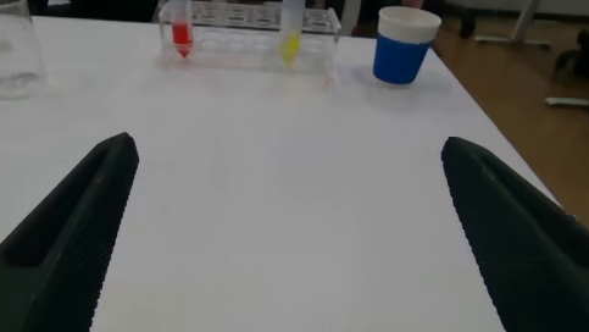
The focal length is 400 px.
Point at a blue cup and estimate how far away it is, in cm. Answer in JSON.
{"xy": [407, 26], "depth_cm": 48.2}
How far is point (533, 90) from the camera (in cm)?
222.5
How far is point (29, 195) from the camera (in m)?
0.35
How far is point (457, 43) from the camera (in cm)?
272.3
